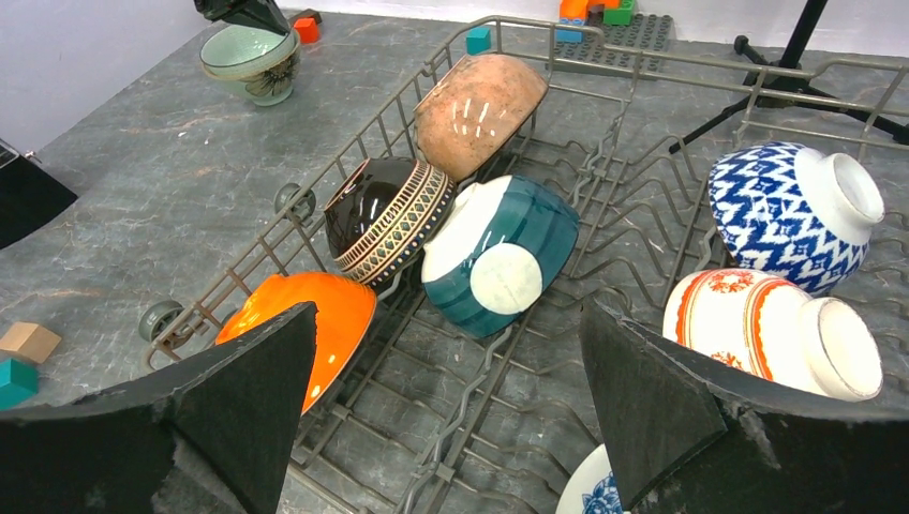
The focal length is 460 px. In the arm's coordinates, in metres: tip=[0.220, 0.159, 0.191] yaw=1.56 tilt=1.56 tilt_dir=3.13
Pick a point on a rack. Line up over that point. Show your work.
Rack: at (449, 427)
Spot straight below the gripper: (489, 462)
Error right in the image ≈ -0.025 m
Error up in the image ≈ 0.022 m
Image right, in the arm's axes = (cos(yaw), sin(yaw)) = (cos(1.56), sin(1.56)) = (0.011, 1.000)
Image up, in the arm's axes = (-sin(yaw), cos(yaw)) = (-1.000, 0.011)
Move = error right × image right + error up × image up = -0.025 × (0.011, 1.000) + 0.022 × (-1.000, 0.011) = (-0.022, -0.025) m
Goal = tip + move = (0.220, 0.159) + (-0.022, -0.025) = (0.198, 0.134) m
Distance to move = √((-0.022)² + (-0.025)²) = 0.033 m
Already lined up (within 0.02 m)? 0.033 ≥ 0.02, so no
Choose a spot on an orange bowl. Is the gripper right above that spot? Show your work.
Orange bowl: at (342, 299)
Spot straight below the gripper: (489, 462)
Error right in the image ≈ -0.080 m
Error up in the image ≈ 0.077 m
Image right, in the arm's axes = (cos(yaw), sin(yaw)) = (cos(1.56), sin(1.56)) = (0.011, 1.000)
Image up, in the arm's axes = (-sin(yaw), cos(yaw)) = (-1.000, 0.011)
Move = error right × image right + error up × image up = -0.080 × (0.011, 1.000) + 0.077 × (-1.000, 0.011) = (-0.078, -0.079) m
Goal = tip + move = (0.220, 0.159) + (-0.078, -0.079) = (0.142, 0.080) m
Distance to move = √((-0.078)² + (-0.079)²) = 0.111 m
Lined up (within 0.02 m)? 0.111 ≥ 0.02, so no
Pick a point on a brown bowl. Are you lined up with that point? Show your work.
Brown bowl: at (481, 102)
Spot straight below the gripper: (489, 462)
Error right in the image ≈ 0.014 m
Error up in the image ≈ 0.226 m
Image right, in the arm's axes = (cos(yaw), sin(yaw)) = (cos(1.56), sin(1.56)) = (0.011, 1.000)
Image up, in the arm's axes = (-sin(yaw), cos(yaw)) = (-1.000, 0.011)
Move = error right × image right + error up × image up = 0.014 × (0.011, 1.000) + 0.226 × (-1.000, 0.011) = (-0.226, 0.016) m
Goal = tip + move = (0.220, 0.159) + (-0.226, 0.016) = (-0.006, 0.175) m
Distance to move = √((-0.226)² + 0.016²) = 0.227 m
Lined up (within 0.02 m)? 0.227 ≥ 0.02, so no
